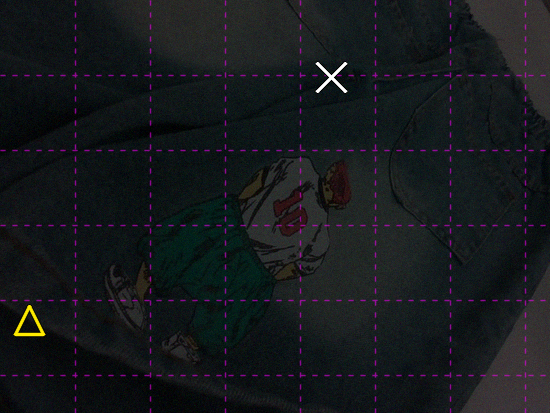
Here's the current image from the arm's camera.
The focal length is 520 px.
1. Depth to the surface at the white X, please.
Approx. 12.0 inches
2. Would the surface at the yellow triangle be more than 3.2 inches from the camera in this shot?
Yes
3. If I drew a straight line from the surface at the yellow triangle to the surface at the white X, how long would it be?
Approx. 8.3 inches
